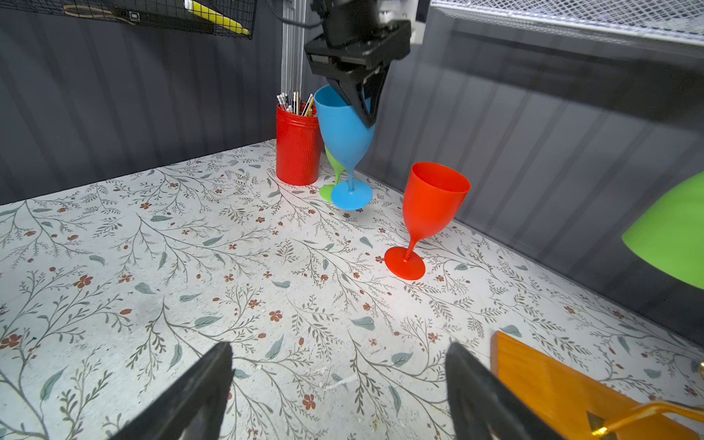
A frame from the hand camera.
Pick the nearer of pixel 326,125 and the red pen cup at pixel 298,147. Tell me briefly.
Pixel 326,125 is the nearer one.

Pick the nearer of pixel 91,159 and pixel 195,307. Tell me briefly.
Pixel 195,307 is the nearer one.

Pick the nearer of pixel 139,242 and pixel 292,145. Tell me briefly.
Pixel 139,242 is the nearer one.

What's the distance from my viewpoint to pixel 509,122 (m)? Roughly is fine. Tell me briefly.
Somewhere near 0.49 m.

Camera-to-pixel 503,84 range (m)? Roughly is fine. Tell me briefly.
0.47 m, roughly.

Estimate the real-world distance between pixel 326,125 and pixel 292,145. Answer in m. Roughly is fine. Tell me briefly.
Estimated: 0.24 m.

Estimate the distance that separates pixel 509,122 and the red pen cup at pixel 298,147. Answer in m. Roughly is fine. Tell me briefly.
They're about 0.43 m apart.

